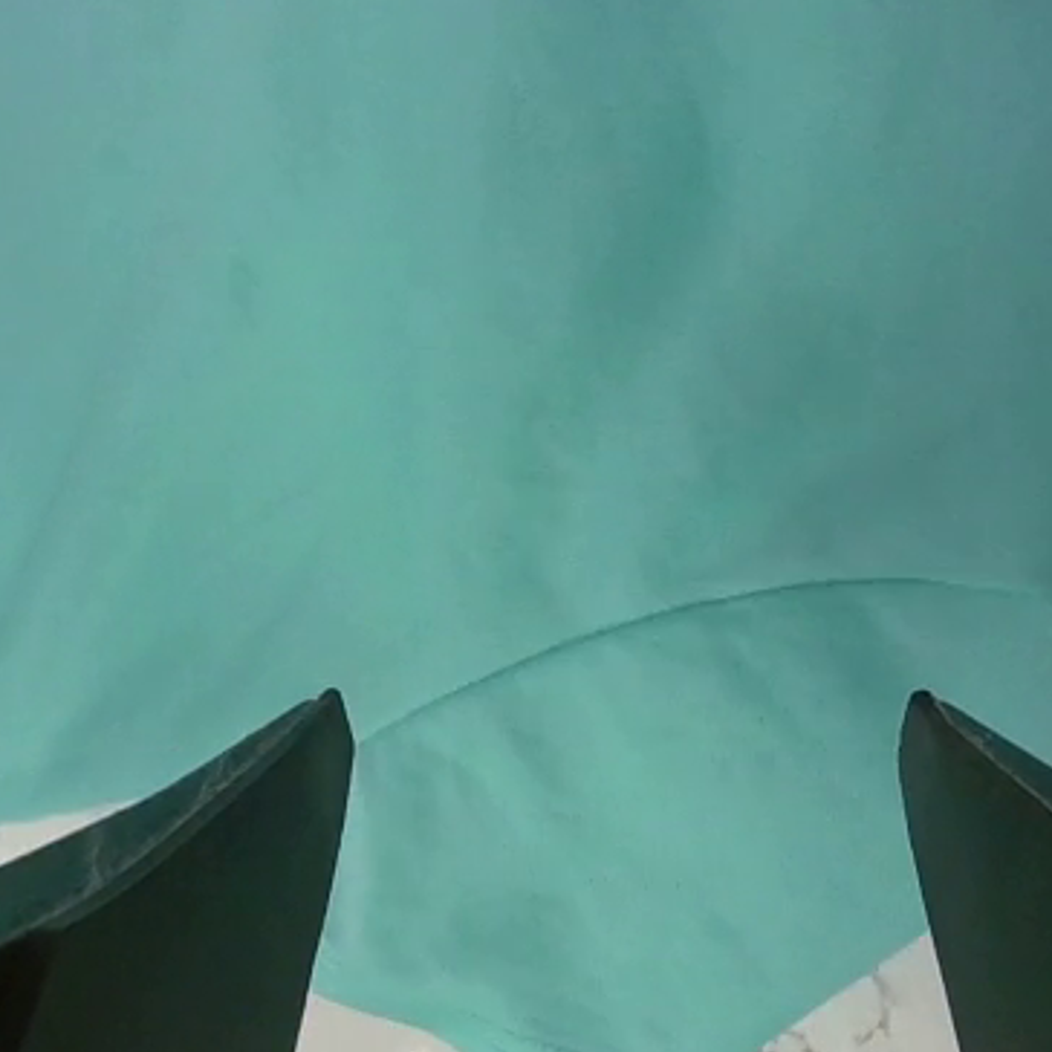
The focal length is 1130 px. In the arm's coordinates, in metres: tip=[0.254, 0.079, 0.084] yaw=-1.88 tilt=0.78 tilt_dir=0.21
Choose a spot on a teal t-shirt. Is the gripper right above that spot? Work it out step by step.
Teal t-shirt: pixel (530, 313)
Where the gripper would land: (792, 611)
Gap right in the image ≈ -0.052 m
Gap up in the image ≈ 0.055 m
Image right, in the arm's axes = (cos(yaw), sin(yaw)) = (cos(-1.88), sin(-1.88)) = (-0.304, -0.953)
Image up, in the arm's axes = (-sin(yaw), cos(yaw)) = (0.953, -0.304)
Move = gap right · image right + gap up · image up = -0.052 · (-0.304, -0.953) + 0.055 · (0.953, -0.304) = (0.068, 0.033) m
Goal = tip + move = (0.254, 0.079) + (0.068, 0.033) = (0.322, 0.112) m
Length of the move = √(0.068² + 0.033²) = 0.076 m
Lined up (within 0.02 m)? 0.076 ≥ 0.02, so no
